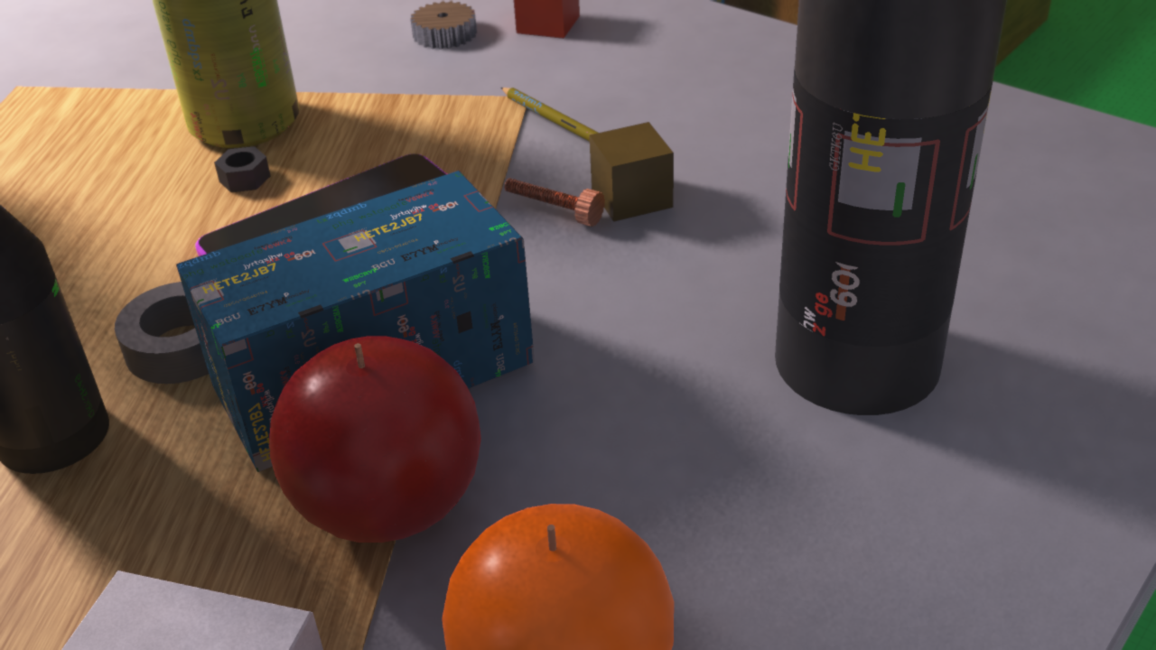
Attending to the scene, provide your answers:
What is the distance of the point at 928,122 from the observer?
1.560 ft

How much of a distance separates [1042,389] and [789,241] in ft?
0.46

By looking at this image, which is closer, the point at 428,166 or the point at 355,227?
the point at 355,227

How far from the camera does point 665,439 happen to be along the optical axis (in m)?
0.56

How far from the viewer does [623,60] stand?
83.6 cm

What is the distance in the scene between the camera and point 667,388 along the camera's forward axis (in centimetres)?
58.8

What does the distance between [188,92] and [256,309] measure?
27.1 centimetres

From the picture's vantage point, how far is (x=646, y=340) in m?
0.62

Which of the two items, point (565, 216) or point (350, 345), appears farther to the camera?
point (565, 216)

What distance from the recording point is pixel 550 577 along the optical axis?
0.41 meters

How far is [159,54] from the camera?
0.87 m

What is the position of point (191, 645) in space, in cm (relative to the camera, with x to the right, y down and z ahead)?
(-12.7, 10.6, 42.3)

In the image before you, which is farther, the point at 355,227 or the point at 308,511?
the point at 355,227

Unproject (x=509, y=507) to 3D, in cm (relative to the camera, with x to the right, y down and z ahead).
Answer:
(-2.8, 7.6, 53.6)

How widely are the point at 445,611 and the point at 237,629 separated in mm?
69

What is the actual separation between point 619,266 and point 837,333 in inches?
5.96

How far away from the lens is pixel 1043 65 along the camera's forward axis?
8.202 ft
